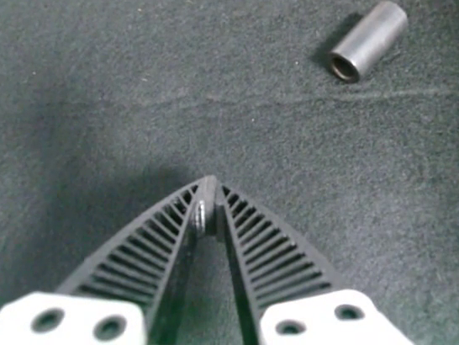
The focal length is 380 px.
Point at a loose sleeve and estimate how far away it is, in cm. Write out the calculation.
Position in the image: (369, 41)
Edges: (335, 74), (401, 8)
Apparent span = sqrt((401 - 335)^2 + (74 - 8)^2) = 93 px
Physical span: about 4.0 cm
Depth = focal length * physical span / apparent span = 380 * 4.0 / 93 = 16.3 cm
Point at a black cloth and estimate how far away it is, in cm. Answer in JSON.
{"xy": [103, 67], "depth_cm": 18.4}
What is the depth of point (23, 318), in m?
0.07
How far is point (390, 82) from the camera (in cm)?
16.8
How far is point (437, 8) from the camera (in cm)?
17.8
